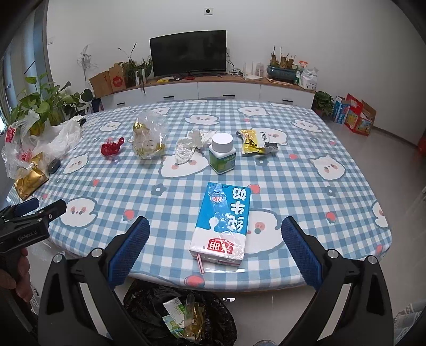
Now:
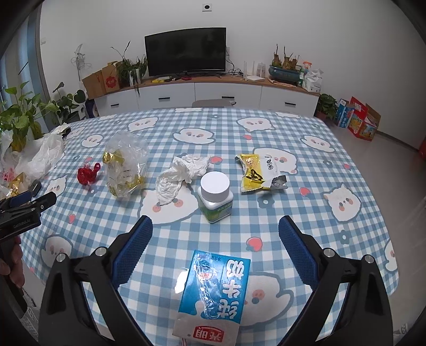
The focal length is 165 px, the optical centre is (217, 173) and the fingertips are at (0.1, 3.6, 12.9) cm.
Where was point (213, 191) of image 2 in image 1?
[220, 143]
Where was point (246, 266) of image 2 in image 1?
[247, 193]
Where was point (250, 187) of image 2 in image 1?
[248, 150]
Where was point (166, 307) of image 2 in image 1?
[182, 239]
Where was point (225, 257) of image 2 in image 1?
[231, 186]
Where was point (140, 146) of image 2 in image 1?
[161, 122]
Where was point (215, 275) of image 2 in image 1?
[225, 197]
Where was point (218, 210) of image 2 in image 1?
[225, 160]
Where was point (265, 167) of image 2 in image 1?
[260, 139]
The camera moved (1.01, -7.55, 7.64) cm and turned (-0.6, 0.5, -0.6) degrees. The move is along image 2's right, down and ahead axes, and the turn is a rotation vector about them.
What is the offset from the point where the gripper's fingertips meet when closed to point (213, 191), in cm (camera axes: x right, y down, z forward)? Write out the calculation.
Same point in image 1: (220, 143)
Lens distortion: small
Without the rotation = (220, 143) rotated by (0.6, -0.5, 0.6) degrees = (219, 141)
Shift in y = 141 - 191 = -50 px
Pixels from centre = 141 - 173 = -32 px
Depth = (focal length * move down - pixels from centre * move ahead) / shift = (165 * (-7.55) - (-32) * 7.64) / (-50) = (-1245.75 - (-244.48)) / (-50) = -1001.27 / (-50) = 20.0 cm
Right of the camera = (x - centre x) * depth / focal length = (213 - 217) * 20.0 / 165 = -0.5 cm
Down from the camera = (y - centre y) * depth / focal length = (191 - 173) * 20.0 / 165 = 2.2 cm
Offset = (right, down, depth) - fingertips = (-0.5, 2.2, 20.0) - (0.1, 3.6, 12.9) = (-0.6, -1.4, 7.1) cm
Would the fingertips close on that exact spot? no
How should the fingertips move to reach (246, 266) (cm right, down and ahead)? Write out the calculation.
Same point in image 1: (247, 193)
Lens distortion: too large to triangulate
Depth by eye ≈ 15.5 cm
Right of the camera ≈ 3.1 cm
Down from the camera ≈ 10.0 cm
Offset = (right, down, depth) - fingertips = (3.1, 10.0, 15.5) - (0.1, 3.6, 12.9) = (3.0, 6.4, 2.6) cm
Would the fingertips close on that exact spot? no
